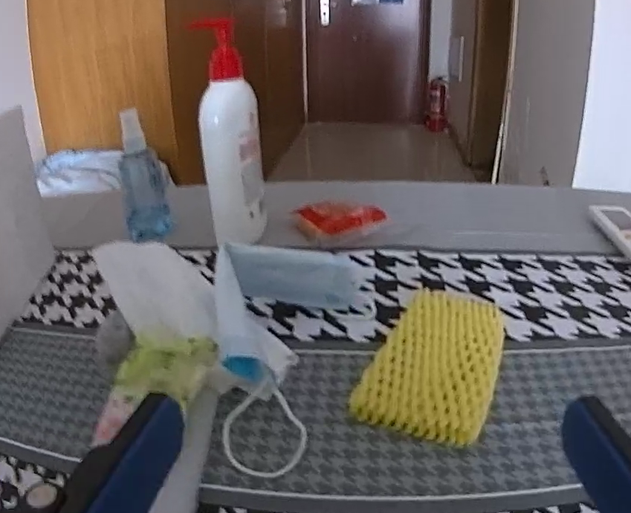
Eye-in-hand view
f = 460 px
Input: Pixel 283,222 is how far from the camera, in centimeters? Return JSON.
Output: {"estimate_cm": 45}
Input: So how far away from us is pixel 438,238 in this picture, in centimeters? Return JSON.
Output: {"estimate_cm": 40}
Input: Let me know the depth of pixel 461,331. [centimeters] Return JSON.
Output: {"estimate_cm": 27}
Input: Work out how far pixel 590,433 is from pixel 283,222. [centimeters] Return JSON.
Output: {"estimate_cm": 38}
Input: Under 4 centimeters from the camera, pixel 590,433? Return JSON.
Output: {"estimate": false}
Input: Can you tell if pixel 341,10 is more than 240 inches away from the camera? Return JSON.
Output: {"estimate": false}
